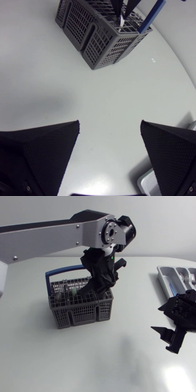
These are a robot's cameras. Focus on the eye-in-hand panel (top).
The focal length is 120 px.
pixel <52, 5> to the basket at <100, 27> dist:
29.2 centimeters
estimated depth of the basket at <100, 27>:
20.5 centimeters
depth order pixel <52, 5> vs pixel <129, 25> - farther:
Pixel <52, 5>
